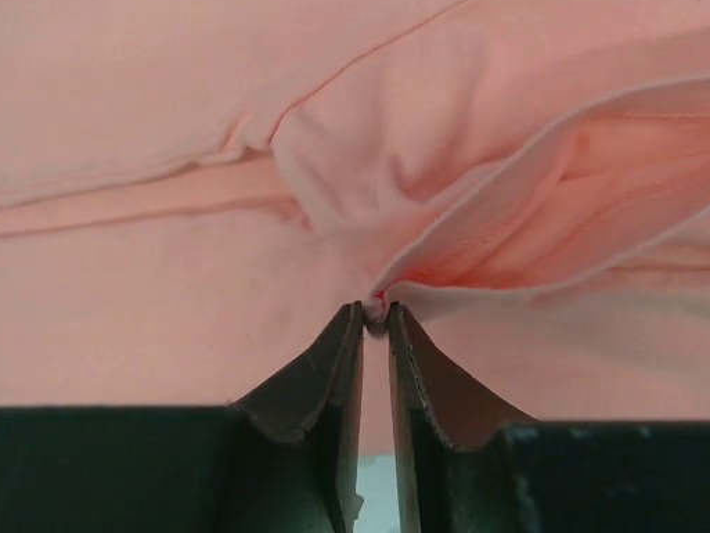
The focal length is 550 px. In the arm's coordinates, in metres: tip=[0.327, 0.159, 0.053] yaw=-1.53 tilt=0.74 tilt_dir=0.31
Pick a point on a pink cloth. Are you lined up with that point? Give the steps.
Pink cloth: at (212, 128)
Where the gripper would land, going straight down: (397, 292)
Error right in the image: about -0.064 m
Error up in the image: about 0.054 m
Image right, in the arm's axes = (cos(yaw), sin(yaw)) = (cos(-1.53), sin(-1.53)) = (0.041, -0.999)
Image up, in the arm's axes = (-sin(yaw), cos(yaw)) = (0.999, 0.041)
Move = error right * image right + error up * image up = -0.064 * (0.041, -0.999) + 0.054 * (0.999, 0.041) = (0.051, 0.066) m
New position = tip + move = (0.327, 0.159) + (0.051, 0.066) = (0.378, 0.225) m
Length of the move = sqrt(0.051^2 + 0.066^2) = 0.083 m
Lined up (within 0.02 m)? 0.083 >= 0.02, so no
